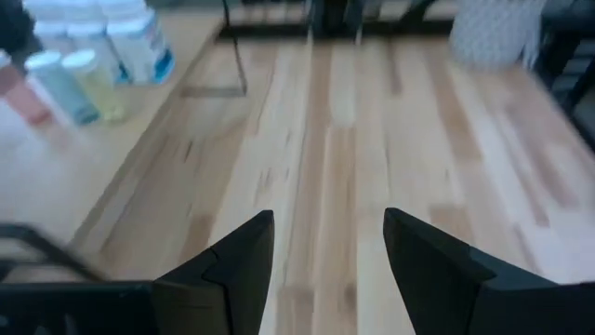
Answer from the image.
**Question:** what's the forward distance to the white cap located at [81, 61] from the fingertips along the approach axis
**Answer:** About 6.3 inches.

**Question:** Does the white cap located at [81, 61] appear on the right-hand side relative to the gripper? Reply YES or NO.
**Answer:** NO

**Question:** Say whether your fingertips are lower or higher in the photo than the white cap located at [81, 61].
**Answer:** Lower.

